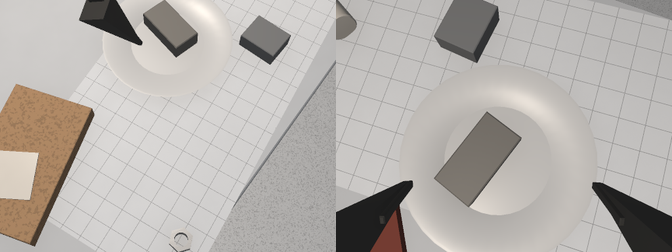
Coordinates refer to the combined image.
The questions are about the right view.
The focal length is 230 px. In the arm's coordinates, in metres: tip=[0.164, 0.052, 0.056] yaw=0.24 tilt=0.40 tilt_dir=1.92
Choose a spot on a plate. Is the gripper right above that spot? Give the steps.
Plate: at (524, 183)
Going straight down, the gripper lands at: (507, 174)
Offset right in the picture: about 0.017 m
Offset up in the picture: about -0.007 m
Picture right, in the arm's axes = (cos(yaw), sin(yaw)) = (cos(0.24), sin(0.24)) = (0.971, 0.238)
Picture up, in the arm's axes = (-sin(yaw), cos(yaw)) = (-0.238, 0.971)
Move = offset right * picture right + offset up * picture up = 0.017 * (0.971, 0.238) + (-0.007) * (-0.238, 0.971) = (0.018, -0.003) m
Target = tip + move = (0.164, 0.052) + (0.018, -0.003) = (0.182, 0.049) m
Length of the move = sqrt(0.018^2 + (-0.003)^2) = 0.018 m
Lined up (within 0.02 m)? 0.018 < 0.02, so yes
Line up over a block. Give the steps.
Block: at (478, 158)
Going straight down, the gripper lands at: (507, 174)
Offset right in the picture: about -0.024 m
Offset up in the picture: about 0.015 m
Picture right, in the arm's axes = (cos(yaw), sin(yaw)) = (cos(0.24), sin(0.24)) = (0.971, 0.238)
Picture up, in the arm's axes = (-sin(yaw), cos(yaw)) = (-0.238, 0.971)
Move = offset right * picture right + offset up * picture up = -0.024 * (0.971, 0.238) + 0.015 * (-0.238, 0.971) = (-0.027, 0.009) m
Target = tip + move = (0.164, 0.052) + (-0.027, 0.009) = (0.137, 0.061) m
Length of the move = sqrt((-0.027)^2 + 0.009^2) = 0.028 m
Already lined up (within 0.02 m)? 0.028 >= 0.02, so no
